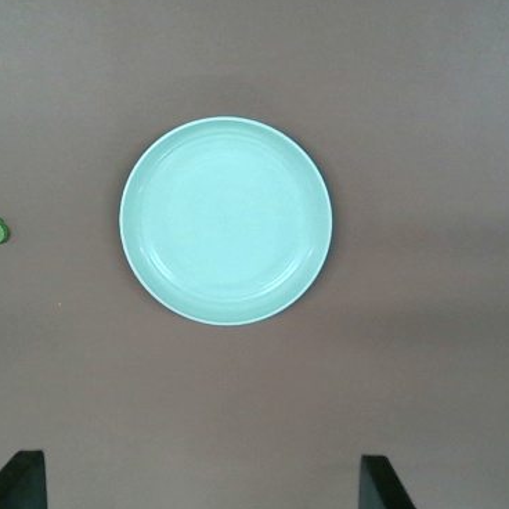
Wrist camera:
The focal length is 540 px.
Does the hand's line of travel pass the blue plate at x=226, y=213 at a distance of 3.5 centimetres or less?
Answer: no
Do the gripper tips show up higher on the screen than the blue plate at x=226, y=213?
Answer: no
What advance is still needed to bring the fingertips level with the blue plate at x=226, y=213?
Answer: 36.4 centimetres
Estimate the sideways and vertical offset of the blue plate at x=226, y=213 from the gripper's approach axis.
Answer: left 0.2 centimetres; up 7.4 centimetres
